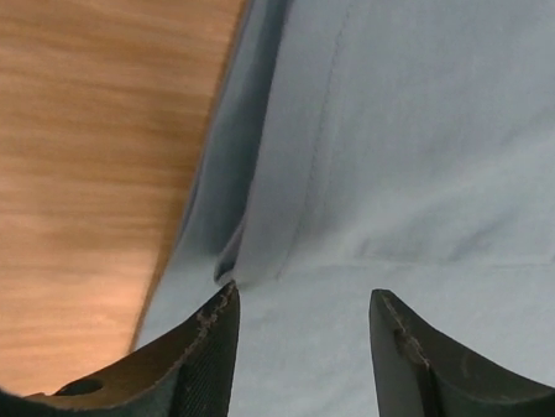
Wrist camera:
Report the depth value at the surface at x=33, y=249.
~14 cm.
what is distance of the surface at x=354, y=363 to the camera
~21 cm.
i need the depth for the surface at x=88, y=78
~13 cm.
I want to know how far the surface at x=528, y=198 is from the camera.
~20 cm.
